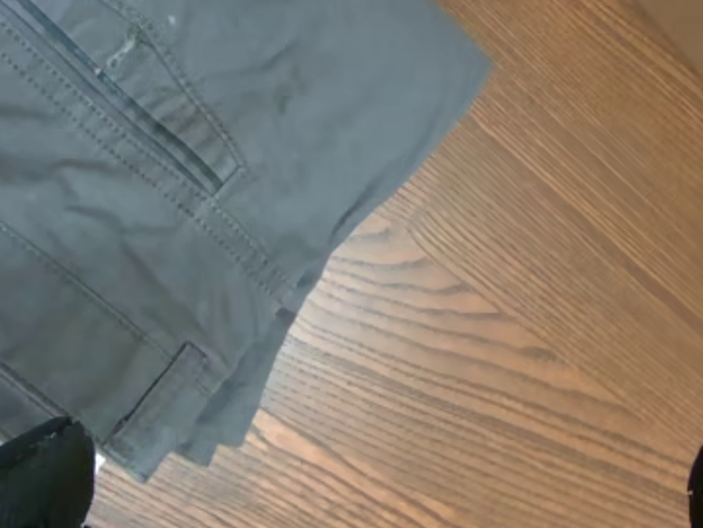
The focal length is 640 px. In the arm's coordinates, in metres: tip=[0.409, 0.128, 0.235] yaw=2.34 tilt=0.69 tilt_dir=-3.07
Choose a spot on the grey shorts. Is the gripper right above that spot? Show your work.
Grey shorts: pixel (118, 79)
Going straight down, the gripper lands at: (189, 337)
Offset right in the image ≈ -0.028 m
Offset up in the image ≈ 0.098 m
Image right, in the arm's axes = (cos(yaw), sin(yaw)) = (cos(2.34), sin(2.34)) = (-0.696, 0.718)
Image up, in the arm's axes = (-sin(yaw), cos(yaw)) = (-0.718, -0.696)
Move = offset right × image right + offset up × image up = -0.028 × (-0.696, 0.718) + 0.098 × (-0.718, -0.696) = (-0.051, -0.088) m
Goal = tip + move = (0.409, 0.128) + (-0.051, -0.088) = (0.358, 0.040) m
Distance to move = √((-0.051)² + (-0.088)²) = 0.102 m
Lined up (within 0.02 m)? 0.102 ≥ 0.02, so no
